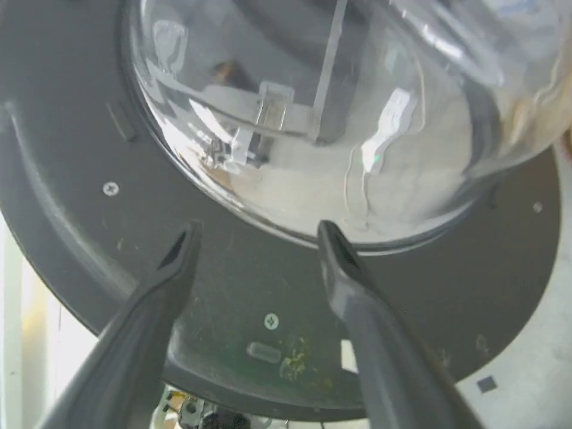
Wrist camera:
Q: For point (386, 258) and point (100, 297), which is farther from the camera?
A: point (386, 258)
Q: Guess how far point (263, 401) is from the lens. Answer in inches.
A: 5
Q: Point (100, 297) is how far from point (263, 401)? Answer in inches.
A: 4
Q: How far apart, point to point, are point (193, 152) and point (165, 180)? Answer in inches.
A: 1
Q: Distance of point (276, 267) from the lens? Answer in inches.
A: 6
